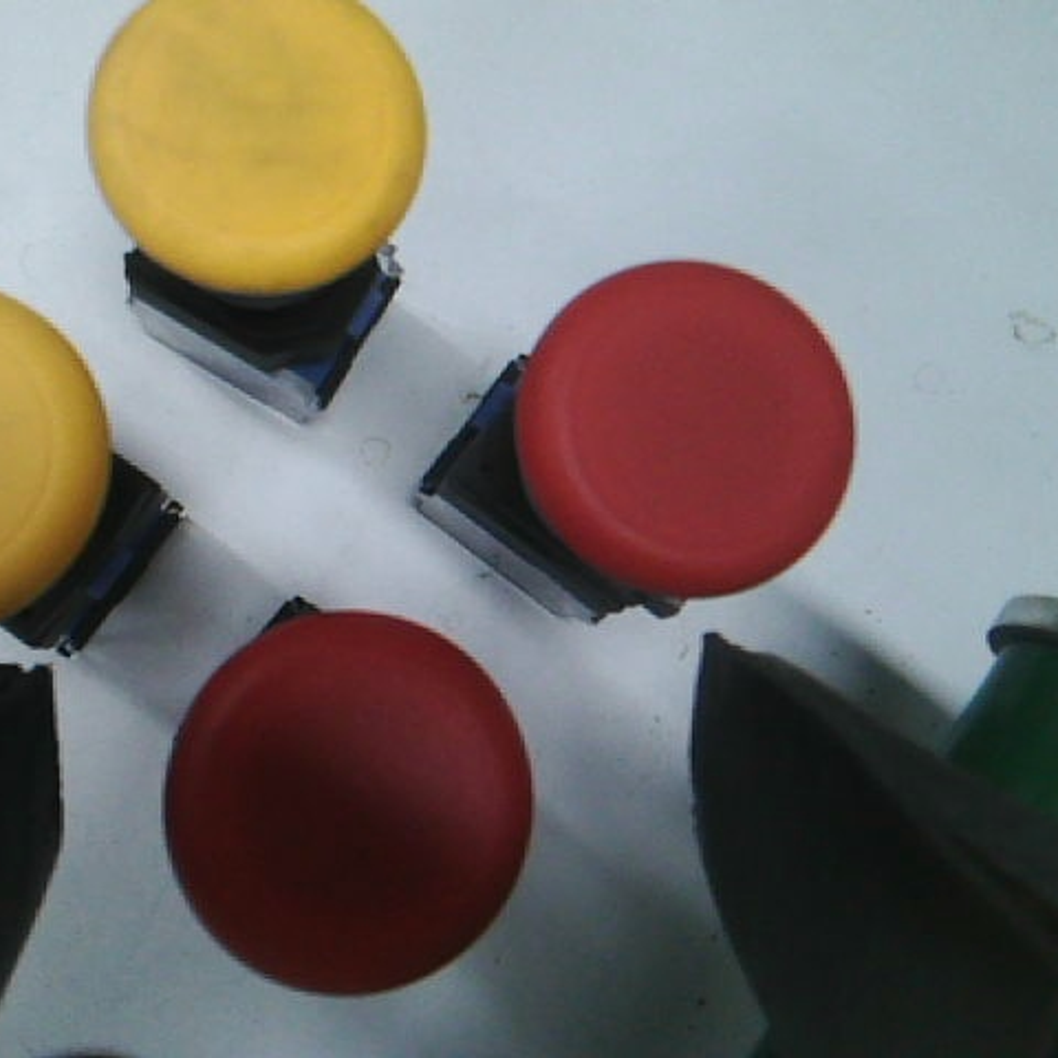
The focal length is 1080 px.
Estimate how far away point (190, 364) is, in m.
0.192
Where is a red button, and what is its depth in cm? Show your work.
Location: (349, 787)
Edge pixels: (349, 613), (349, 992)
Apparent size = 992 − 613 = 379 px
Real size ≈ 3.7 cm
Depth = focal length × real size ÷ apparent size = 1080 × 3.7 ÷ 379 = 10.5 cm
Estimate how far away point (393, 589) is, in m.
0.189
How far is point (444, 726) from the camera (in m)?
0.112
